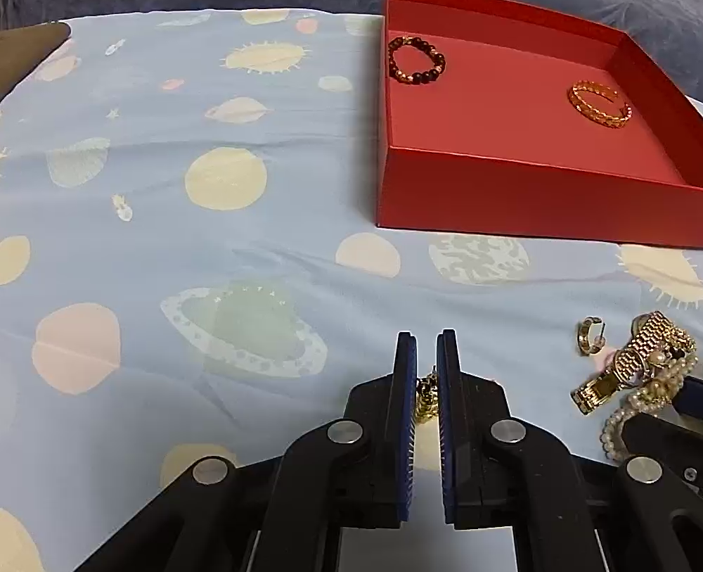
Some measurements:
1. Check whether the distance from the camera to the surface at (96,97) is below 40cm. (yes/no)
yes
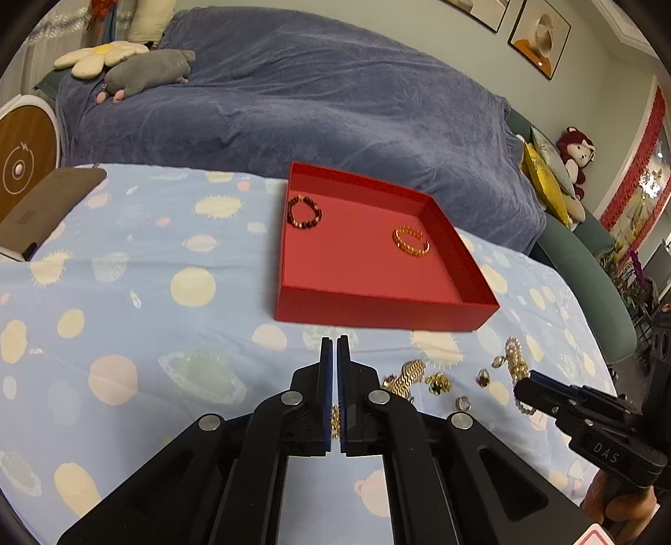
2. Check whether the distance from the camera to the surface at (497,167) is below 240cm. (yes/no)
yes
